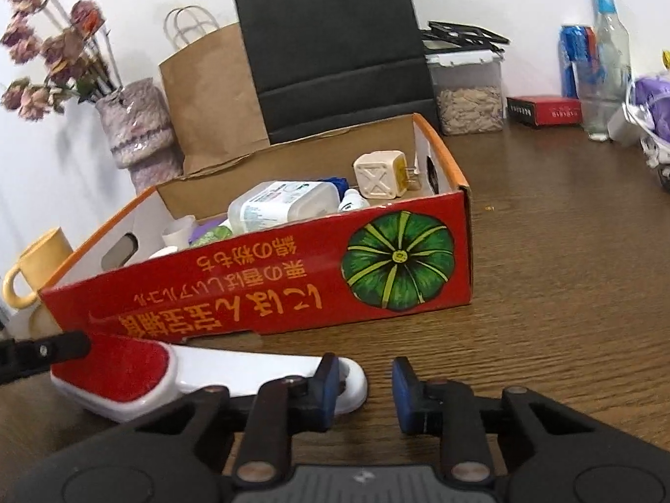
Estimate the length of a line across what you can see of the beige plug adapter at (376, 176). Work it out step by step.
Real size ≈ 5.0 cm
Opposite edges: (356, 179), (407, 172)
Size in the image = √((407 − 356)² + (179 − 172)²) = 51 px
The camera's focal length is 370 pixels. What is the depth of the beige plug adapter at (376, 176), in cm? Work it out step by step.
Depth = focal length × real size / size in the image = 370 × 5.0 / 51 = 36.3 cm
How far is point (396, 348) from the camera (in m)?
0.19
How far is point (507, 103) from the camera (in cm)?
53.3
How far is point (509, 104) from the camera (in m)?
0.53
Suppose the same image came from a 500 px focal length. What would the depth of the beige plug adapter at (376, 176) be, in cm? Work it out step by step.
Depth = focal length × real size / size in the image = 500 × 5.0 / 51 = 49.0 cm
